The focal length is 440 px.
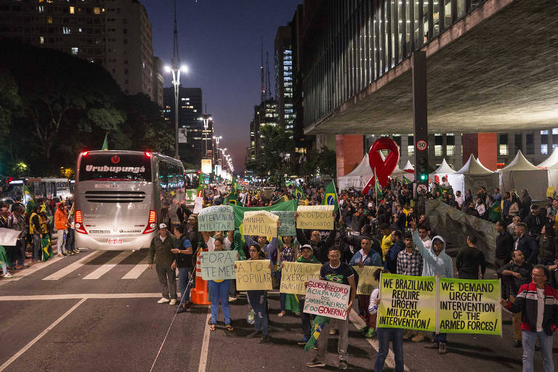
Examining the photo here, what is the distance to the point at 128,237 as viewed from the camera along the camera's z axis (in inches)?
586

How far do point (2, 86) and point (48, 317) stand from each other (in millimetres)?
31790

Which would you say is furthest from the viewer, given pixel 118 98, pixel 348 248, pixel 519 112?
pixel 118 98

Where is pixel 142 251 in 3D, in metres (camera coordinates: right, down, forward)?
(-5.50, 2.64, 17.66)

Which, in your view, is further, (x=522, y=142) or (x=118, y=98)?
(x=522, y=142)

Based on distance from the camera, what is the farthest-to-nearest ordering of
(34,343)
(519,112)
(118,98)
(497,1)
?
(118,98) > (519,112) > (497,1) > (34,343)

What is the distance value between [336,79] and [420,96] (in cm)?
1911

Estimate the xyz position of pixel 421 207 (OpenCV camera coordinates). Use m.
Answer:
(5.84, 0.88, 18.00)

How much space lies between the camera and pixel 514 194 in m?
18.6

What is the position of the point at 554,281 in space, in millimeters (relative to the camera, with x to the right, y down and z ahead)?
(5000, 1732, 7973)

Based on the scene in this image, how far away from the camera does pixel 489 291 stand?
648 cm

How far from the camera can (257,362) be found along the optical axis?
6.82m

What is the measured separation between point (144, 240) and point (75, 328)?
6.83 metres

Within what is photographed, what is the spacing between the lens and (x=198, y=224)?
10016mm

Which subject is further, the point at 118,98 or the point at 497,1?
the point at 118,98

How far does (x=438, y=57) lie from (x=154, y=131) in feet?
188

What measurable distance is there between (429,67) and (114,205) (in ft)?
52.6

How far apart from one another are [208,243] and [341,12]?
30.5 meters

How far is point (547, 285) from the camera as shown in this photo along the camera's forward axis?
5863mm

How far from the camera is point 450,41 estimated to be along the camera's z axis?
1775 cm

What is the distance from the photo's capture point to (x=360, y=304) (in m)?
8.66

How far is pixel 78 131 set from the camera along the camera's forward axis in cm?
4734

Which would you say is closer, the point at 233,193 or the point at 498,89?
the point at 233,193
